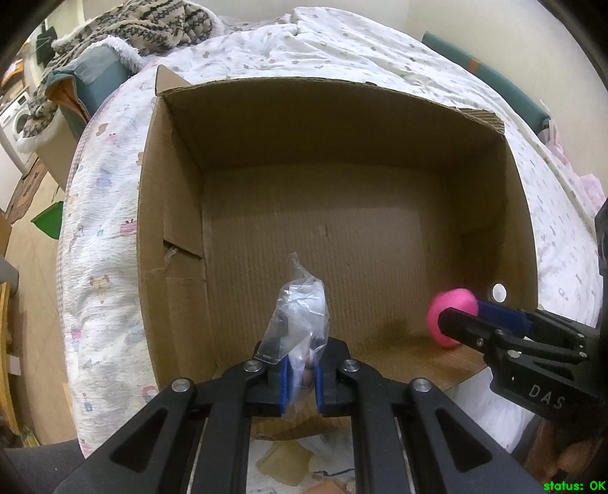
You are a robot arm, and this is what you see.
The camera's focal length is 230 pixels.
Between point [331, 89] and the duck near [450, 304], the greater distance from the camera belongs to the duck near [450, 304].
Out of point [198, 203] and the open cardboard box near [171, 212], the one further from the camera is point [198, 203].
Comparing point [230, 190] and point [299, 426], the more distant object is point [230, 190].
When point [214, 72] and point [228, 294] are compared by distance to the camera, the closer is point [228, 294].
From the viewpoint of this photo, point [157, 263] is 98 millimeters away.
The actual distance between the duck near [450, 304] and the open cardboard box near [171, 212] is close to 195 millimeters.
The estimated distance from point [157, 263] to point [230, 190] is 113 millimeters.
